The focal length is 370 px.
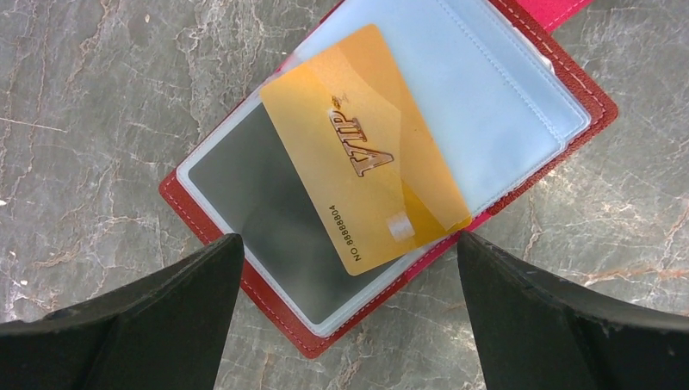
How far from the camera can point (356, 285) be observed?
15.2 centimetres

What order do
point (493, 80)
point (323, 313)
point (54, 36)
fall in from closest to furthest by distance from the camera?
point (493, 80) < point (323, 313) < point (54, 36)

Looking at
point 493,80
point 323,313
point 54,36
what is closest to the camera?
point 493,80

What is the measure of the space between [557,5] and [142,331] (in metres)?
0.17

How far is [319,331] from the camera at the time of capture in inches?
6.26

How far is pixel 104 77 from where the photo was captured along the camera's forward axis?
6.92 inches

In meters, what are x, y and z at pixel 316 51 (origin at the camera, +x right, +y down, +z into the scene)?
(-0.011, -0.056, 0.146)

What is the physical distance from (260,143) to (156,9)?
0.08 meters

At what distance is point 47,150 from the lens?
0.605ft

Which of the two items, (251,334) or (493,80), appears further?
(251,334)

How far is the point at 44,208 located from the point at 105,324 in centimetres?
15.9

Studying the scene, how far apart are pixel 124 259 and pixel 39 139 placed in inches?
2.87

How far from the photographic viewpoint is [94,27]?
0.17 meters

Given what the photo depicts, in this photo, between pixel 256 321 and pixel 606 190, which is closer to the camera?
pixel 606 190

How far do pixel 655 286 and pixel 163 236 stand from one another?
0.21m

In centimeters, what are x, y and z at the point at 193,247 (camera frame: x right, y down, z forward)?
(-7.0, 2.5, 17.5)

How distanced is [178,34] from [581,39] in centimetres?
16.8

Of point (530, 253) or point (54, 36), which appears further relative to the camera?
point (54, 36)

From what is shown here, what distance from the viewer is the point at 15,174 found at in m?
0.19

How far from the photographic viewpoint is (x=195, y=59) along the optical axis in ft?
0.55

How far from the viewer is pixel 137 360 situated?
0.08 metres

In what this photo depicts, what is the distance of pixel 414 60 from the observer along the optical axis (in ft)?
0.46

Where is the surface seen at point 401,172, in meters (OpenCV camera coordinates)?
(0.022, -0.009, 0.143)
